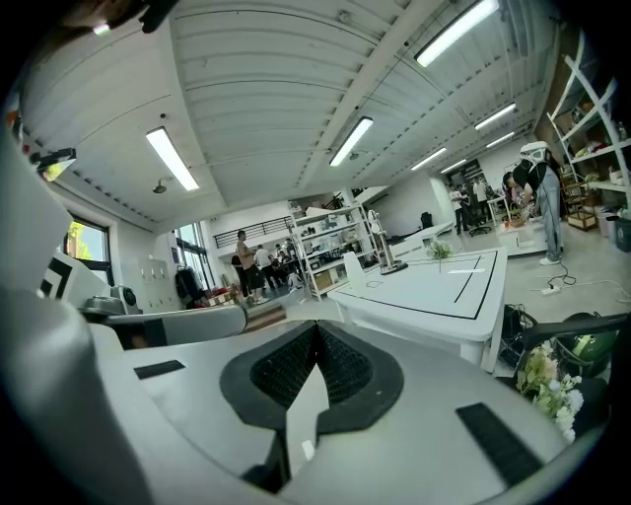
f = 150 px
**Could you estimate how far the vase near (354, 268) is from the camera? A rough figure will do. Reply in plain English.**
About 0.7 m from the camera.

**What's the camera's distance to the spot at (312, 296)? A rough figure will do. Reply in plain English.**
It's about 3.5 m away.

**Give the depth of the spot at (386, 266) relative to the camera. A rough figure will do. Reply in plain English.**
Maybe 0.9 m.

